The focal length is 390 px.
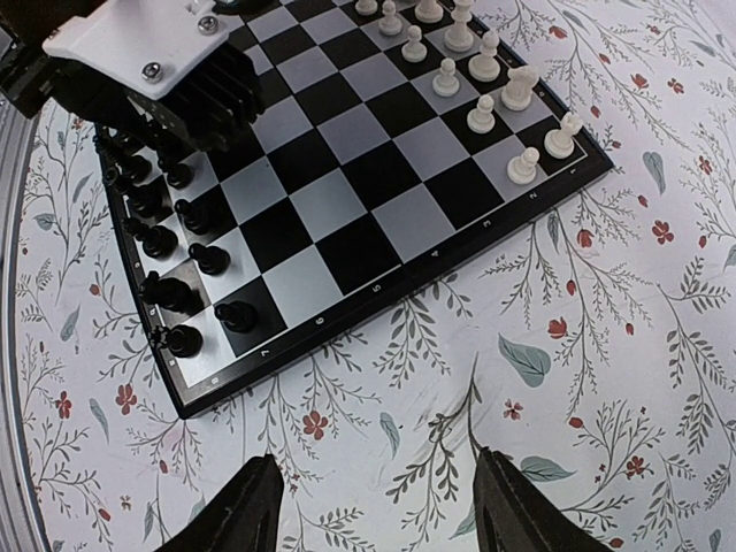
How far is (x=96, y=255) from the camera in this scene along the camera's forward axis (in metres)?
0.23

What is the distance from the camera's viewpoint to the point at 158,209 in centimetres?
21.2

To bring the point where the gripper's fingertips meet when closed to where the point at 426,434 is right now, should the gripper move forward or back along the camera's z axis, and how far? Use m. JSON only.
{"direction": "forward", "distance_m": 0.093}

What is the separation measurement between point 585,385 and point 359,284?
13.3 cm

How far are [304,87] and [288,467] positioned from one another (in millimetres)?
220

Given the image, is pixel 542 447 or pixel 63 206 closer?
pixel 542 447

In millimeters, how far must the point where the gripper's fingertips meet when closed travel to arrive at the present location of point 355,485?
106

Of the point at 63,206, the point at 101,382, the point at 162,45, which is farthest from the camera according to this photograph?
the point at 63,206

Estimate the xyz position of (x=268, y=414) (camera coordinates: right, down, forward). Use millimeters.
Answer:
(-54, 75, 195)

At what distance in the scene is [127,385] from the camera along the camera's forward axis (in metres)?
0.20

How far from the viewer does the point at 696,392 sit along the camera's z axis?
0.17 meters

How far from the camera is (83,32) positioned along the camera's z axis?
98 millimetres

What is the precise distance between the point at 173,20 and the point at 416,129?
0.14 m

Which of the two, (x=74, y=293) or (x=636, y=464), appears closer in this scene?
(x=636, y=464)

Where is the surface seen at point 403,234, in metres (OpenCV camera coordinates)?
(0.017, -0.020, 0.195)

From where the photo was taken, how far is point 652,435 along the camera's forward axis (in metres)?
0.17

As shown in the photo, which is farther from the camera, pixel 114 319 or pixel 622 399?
pixel 114 319

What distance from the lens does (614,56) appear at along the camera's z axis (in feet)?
0.77

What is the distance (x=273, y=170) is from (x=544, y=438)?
8.14 inches

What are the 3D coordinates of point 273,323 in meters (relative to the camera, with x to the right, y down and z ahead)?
(-0.048, 0.025, 0.190)

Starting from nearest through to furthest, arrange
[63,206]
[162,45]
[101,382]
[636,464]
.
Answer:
[162,45] → [636,464] → [101,382] → [63,206]

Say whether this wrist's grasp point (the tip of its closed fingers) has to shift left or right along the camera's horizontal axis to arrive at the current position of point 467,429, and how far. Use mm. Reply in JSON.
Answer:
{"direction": "right", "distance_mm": 48}

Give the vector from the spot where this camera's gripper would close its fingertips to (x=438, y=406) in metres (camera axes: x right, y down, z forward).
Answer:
(0.033, 0.015, 0.095)

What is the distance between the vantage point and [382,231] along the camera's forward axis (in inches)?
7.72

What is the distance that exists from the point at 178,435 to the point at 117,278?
10.9 centimetres

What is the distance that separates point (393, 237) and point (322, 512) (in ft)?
0.49

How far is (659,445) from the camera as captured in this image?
0.554 ft
